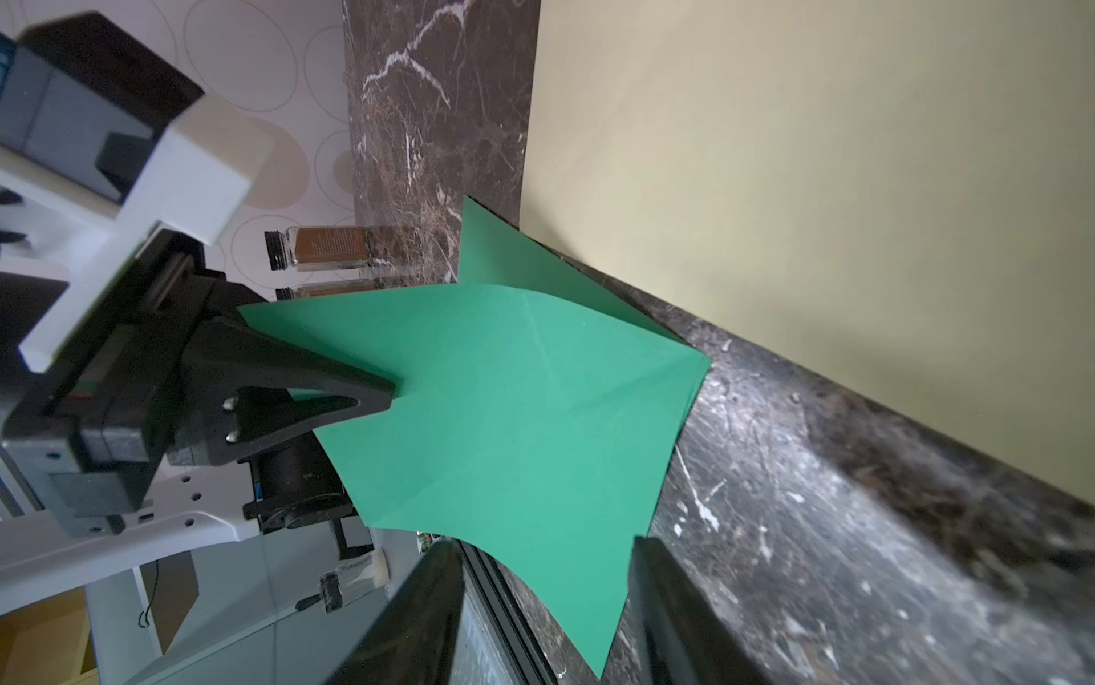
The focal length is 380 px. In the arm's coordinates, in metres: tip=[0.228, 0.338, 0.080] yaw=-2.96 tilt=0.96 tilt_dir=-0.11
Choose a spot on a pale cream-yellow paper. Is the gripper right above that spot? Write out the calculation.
Pale cream-yellow paper: at (827, 169)
Going straight down, the gripper lands at: (705, 467)
Gap right in the image ≈ 0.024 m
Gap up in the image ≈ 0.088 m
Image right, in the arm's axes = (cos(yaw), sin(yaw)) = (cos(-2.96), sin(-2.96)) = (-0.984, -0.181)
Image up, in the arm's axes = (-sin(yaw), cos(yaw)) = (0.181, -0.984)
Move = gap right × image right + gap up × image up = 0.024 × (-0.984, -0.181) + 0.088 × (0.181, -0.984) = (-0.008, -0.091) m
New position = tip + move = (0.228, 0.338) + (-0.008, -0.091) = (0.220, 0.247) m
Distance to move = √((-0.008)² + (-0.091)²) = 0.091 m
Lined up (within 0.02 m)? 0.091 ≥ 0.02, so no
